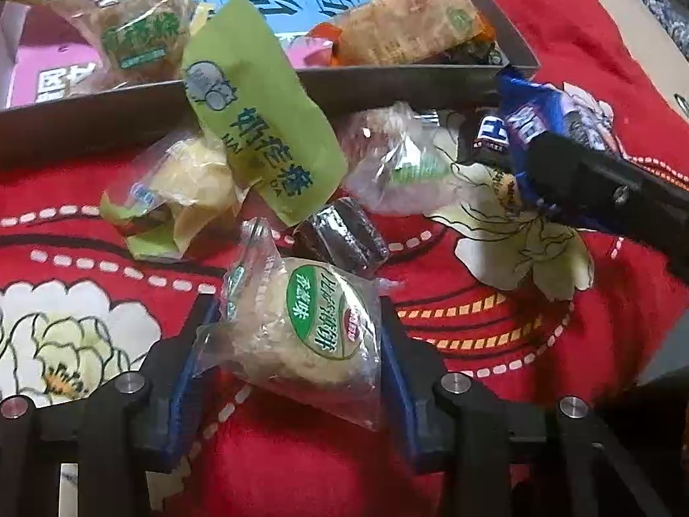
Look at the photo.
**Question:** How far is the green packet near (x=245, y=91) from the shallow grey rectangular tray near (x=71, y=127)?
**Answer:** Approximately 7.0 centimeters.

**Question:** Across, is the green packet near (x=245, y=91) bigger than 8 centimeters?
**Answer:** No

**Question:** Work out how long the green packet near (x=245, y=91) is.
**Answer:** Approximately 7.6 centimeters.

